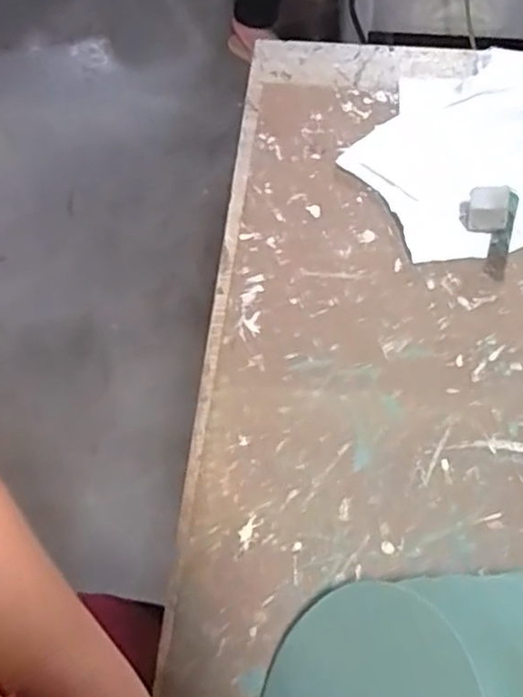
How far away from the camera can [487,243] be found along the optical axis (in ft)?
1.844

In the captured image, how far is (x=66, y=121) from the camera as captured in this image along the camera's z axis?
2.066 m

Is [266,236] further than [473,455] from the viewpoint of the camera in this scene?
Yes

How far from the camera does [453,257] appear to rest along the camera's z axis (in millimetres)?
558

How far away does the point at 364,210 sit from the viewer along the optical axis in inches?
23.39

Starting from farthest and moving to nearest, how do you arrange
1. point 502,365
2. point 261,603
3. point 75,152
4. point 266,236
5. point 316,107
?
point 75,152 > point 316,107 > point 266,236 > point 502,365 > point 261,603

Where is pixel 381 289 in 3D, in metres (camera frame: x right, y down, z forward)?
(0.101, -0.050, 0.551)

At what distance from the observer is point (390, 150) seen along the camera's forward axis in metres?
0.609

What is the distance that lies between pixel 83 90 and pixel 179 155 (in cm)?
54.4

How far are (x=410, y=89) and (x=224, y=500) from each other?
453 millimetres

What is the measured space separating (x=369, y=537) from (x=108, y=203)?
154.5 cm

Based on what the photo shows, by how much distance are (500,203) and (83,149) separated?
1.657 m

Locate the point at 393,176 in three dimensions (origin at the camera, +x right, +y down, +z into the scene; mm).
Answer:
(123, -159, 598)

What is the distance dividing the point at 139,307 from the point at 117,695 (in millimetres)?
1382

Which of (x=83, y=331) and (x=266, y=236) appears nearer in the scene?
(x=266, y=236)

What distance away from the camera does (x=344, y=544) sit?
459 mm

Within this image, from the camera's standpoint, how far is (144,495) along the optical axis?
141.7cm

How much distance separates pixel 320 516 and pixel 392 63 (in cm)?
48.9

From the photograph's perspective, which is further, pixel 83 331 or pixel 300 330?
pixel 83 331

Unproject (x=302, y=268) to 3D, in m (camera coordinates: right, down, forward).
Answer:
(0.037, -0.069, 0.569)

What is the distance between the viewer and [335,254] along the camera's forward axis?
22.50 inches

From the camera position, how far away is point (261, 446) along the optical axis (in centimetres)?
49.3

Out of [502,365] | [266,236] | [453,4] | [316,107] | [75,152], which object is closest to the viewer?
[502,365]
